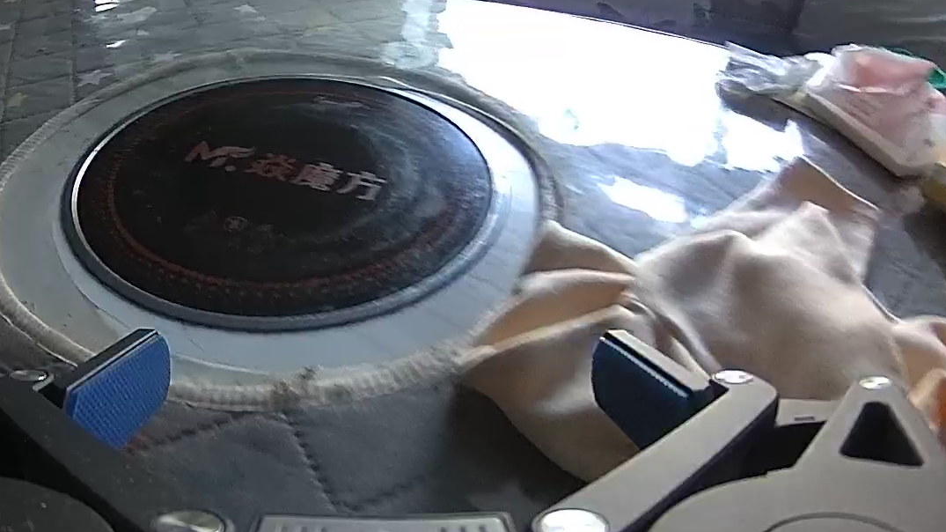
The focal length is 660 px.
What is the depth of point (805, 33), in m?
1.519
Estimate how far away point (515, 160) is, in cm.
36.4
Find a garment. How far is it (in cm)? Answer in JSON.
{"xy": [764, 290], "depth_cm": 21.3}
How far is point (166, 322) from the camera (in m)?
0.246
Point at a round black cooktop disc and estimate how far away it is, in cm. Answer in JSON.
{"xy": [275, 202], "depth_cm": 32.2}
